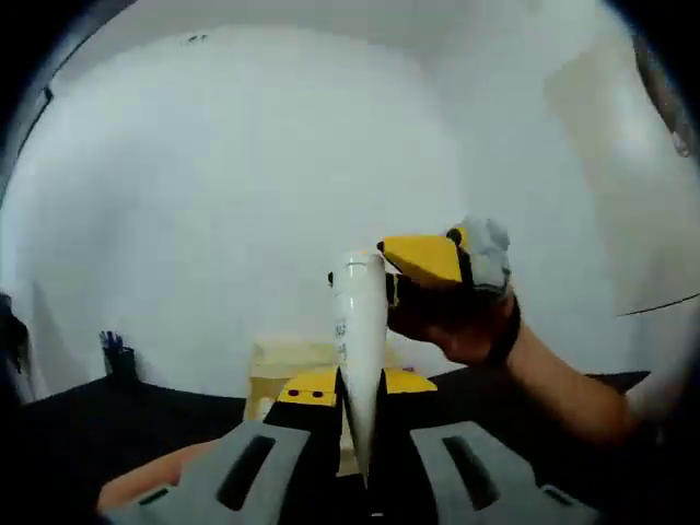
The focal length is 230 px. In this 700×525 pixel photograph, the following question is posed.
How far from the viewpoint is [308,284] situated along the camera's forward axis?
0.57 meters

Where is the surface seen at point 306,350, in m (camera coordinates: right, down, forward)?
(-0.102, 0.185, 0.455)

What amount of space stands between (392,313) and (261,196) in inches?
20.19

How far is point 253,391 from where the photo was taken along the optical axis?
29.1 cm

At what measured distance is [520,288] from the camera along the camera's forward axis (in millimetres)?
597

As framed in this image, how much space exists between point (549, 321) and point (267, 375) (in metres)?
0.72

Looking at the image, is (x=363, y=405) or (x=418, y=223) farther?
(x=418, y=223)

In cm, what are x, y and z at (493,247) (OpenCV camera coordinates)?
(12.7, -1.3, 18.6)

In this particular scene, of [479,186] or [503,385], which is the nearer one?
[503,385]

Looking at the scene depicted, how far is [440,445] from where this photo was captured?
48 millimetres

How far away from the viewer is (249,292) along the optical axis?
1.683 feet

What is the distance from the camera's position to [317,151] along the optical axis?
0.65 metres

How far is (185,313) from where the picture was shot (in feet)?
1.44

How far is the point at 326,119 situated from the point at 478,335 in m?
0.78

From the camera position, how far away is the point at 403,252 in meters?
0.11

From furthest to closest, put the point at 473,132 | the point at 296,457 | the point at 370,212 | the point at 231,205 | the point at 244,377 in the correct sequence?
the point at 473,132 > the point at 370,212 > the point at 231,205 > the point at 244,377 > the point at 296,457

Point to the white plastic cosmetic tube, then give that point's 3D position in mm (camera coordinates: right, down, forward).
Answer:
(359, 328), at (2, 32, 107)

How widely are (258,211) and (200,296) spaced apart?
0.862 ft
